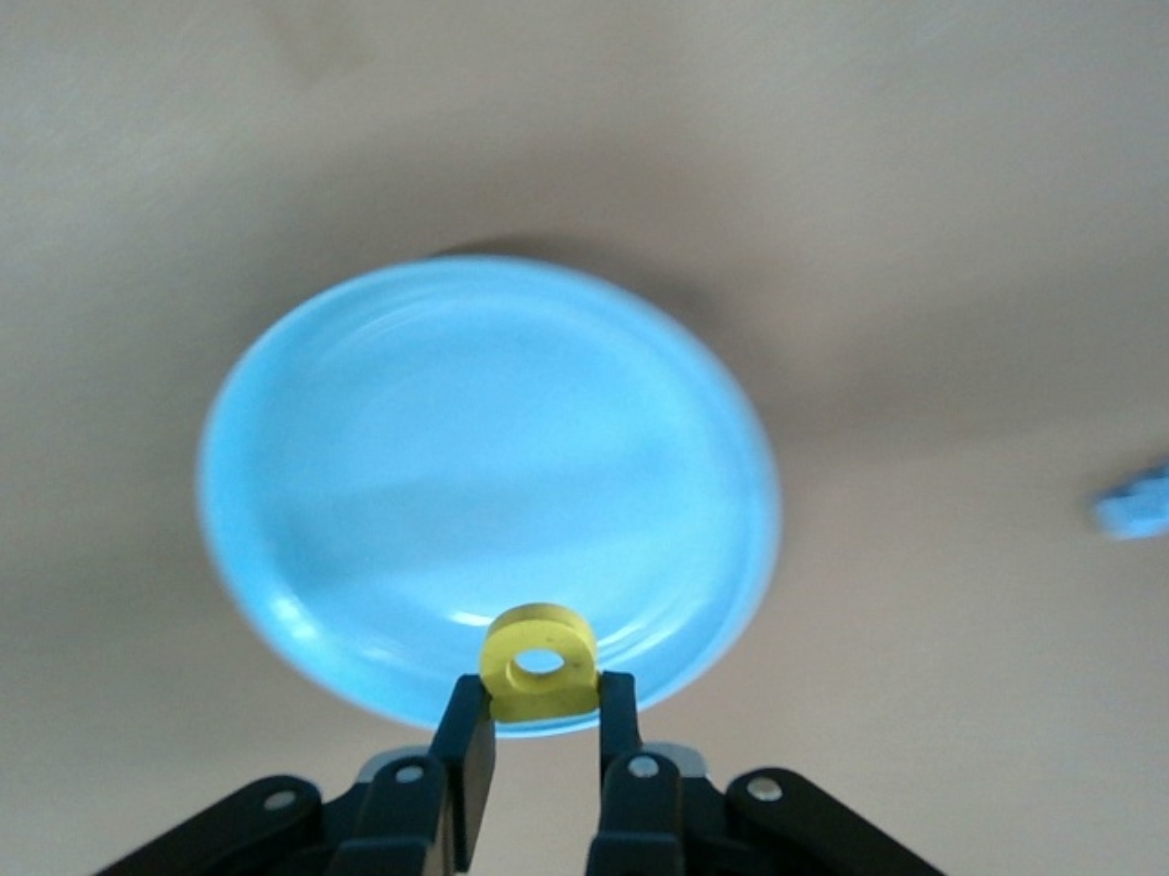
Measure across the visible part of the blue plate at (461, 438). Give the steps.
Physical span ≈ 19.3 cm
Edges: (202, 513), (770, 460)
Span in the image = √((770 - 202)² + (513 - 460)²) = 570 px
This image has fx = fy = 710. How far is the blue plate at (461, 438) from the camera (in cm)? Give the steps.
Distance from the camera = focal length · physical span / span in the image = 710 · 19.3 / 570 = 24.0 cm
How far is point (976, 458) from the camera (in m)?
0.258
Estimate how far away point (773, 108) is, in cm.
20.5
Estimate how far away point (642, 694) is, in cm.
28.4
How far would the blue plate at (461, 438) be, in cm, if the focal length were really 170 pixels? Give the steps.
Distance from the camera = focal length · physical span / span in the image = 170 · 19.3 / 570 = 5.8 cm
